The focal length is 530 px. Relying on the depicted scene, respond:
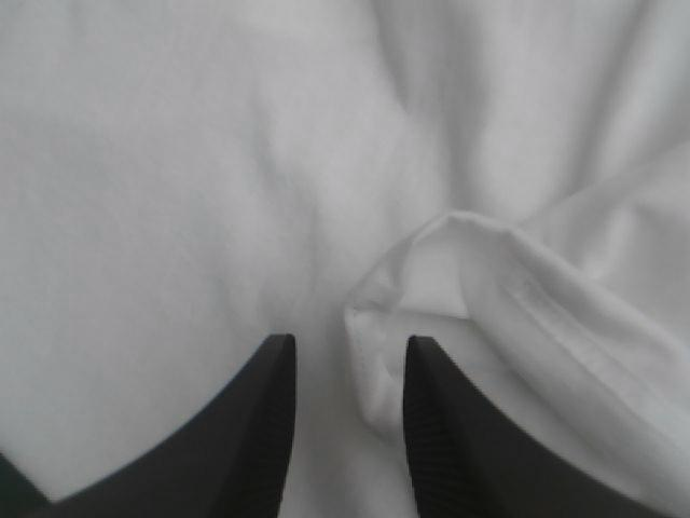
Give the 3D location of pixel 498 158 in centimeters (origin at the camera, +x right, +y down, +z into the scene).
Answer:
(4.4, -2.1, 15.0)

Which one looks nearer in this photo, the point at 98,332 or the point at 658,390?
the point at 658,390

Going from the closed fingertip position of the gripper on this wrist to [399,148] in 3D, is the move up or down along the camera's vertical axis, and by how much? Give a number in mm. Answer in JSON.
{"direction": "up", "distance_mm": 58}

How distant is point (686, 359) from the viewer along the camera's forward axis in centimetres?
13.5

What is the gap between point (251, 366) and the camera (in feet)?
0.332

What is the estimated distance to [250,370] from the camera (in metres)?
0.099

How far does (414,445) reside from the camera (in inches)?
4.23

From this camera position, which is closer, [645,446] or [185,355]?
[645,446]

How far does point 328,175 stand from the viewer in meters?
0.166

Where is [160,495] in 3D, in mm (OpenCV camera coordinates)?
(-21, 30, 62)

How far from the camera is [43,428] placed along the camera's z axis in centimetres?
19.0

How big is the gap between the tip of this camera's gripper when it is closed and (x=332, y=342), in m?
0.043

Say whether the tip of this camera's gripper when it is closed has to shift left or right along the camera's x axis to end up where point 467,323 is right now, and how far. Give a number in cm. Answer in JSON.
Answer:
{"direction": "right", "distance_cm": 3.4}

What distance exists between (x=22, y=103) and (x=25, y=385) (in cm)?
10.2

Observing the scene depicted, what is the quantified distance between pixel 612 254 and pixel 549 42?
0.059 m

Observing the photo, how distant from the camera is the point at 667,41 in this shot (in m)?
0.138

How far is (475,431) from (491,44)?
0.110 m

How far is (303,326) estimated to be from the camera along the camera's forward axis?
0.167 meters

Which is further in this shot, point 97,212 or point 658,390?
point 97,212

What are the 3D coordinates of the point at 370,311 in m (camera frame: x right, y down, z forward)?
(0.008, 0.023, 0.161)

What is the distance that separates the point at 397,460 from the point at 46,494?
0.127 meters

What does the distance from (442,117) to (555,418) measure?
0.089 meters

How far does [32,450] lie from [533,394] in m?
0.172

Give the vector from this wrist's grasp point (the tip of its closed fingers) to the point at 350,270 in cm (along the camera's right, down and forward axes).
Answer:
(0.1, -2.1, 4.1)

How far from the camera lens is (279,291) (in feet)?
0.558
